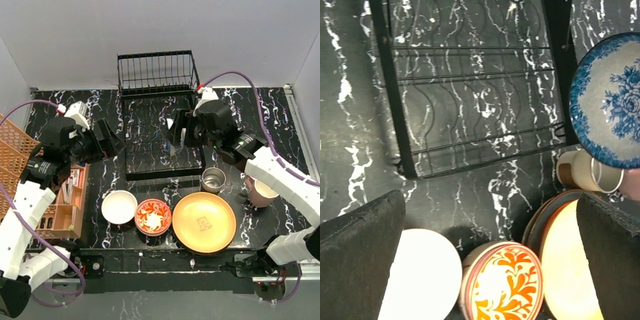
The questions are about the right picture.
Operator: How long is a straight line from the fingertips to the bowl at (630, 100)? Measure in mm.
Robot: 194 mm
